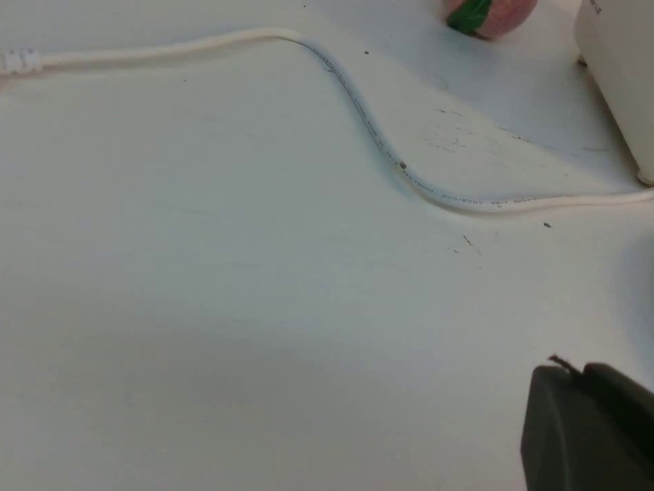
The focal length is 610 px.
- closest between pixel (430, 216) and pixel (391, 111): pixel (430, 216)
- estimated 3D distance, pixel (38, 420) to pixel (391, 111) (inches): 10.6
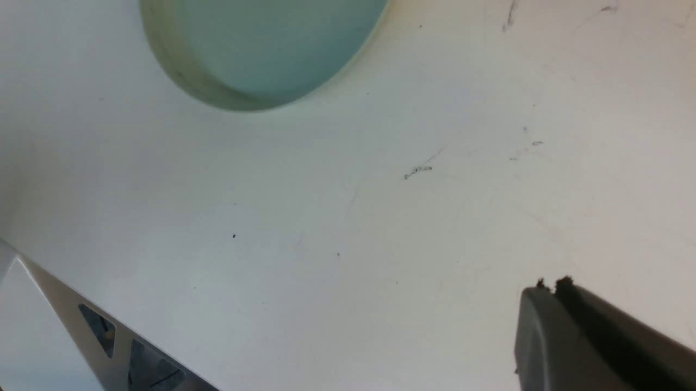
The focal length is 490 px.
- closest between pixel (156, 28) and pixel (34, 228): pixel (156, 28)
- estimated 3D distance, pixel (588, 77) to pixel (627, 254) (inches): 3.4
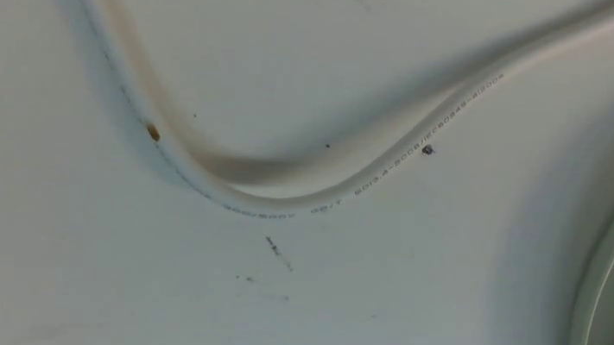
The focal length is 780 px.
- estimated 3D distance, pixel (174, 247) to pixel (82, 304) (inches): 1.3
